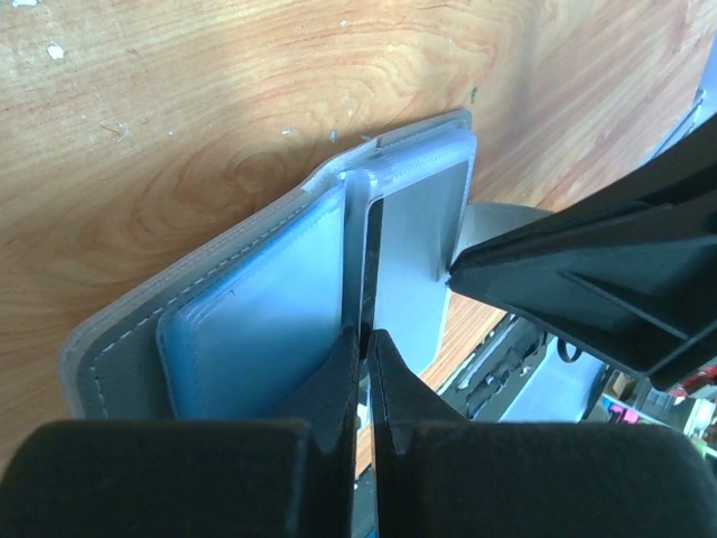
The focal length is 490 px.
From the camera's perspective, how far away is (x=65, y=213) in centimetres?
8.9

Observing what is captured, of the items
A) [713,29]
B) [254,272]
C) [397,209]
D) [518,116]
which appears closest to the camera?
[254,272]

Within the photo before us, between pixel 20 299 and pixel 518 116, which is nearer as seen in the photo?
pixel 20 299

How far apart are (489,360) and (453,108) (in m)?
0.19

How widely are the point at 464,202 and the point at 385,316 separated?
2.01 inches

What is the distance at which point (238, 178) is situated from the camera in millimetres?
115

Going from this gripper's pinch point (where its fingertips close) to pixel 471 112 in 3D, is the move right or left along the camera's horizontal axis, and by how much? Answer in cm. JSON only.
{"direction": "right", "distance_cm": 3.9}

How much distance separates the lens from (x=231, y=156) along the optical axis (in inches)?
4.38

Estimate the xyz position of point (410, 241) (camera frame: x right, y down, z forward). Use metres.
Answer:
(0.016, -0.009, 0.151)

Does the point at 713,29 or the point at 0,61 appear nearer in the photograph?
the point at 0,61

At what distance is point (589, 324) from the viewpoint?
0.17m

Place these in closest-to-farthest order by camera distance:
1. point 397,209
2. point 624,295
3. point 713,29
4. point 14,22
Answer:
point 14,22
point 397,209
point 624,295
point 713,29

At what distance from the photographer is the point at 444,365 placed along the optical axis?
0.26m

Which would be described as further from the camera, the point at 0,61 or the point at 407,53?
the point at 407,53

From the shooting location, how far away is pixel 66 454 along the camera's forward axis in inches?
1.26

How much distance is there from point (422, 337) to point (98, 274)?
123mm

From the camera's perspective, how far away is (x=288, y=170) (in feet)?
0.41

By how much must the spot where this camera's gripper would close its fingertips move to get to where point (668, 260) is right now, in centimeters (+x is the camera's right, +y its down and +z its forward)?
(9.6, -2.3, 0.2)

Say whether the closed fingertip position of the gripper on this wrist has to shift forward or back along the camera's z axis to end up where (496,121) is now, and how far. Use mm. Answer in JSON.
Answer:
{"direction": "forward", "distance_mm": 51}

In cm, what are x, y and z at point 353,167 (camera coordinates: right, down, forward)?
(-0.1, -2.7, 12.8)

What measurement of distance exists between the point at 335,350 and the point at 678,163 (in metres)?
0.13

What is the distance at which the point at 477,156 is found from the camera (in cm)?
19.9

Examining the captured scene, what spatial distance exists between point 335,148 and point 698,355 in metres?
0.14

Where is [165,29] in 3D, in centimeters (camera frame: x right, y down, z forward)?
(-3.6, -4.4, 9.0)

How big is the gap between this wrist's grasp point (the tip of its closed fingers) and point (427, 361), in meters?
0.06

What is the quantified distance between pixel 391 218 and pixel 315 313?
34mm

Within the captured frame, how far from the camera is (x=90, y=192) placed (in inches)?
3.58
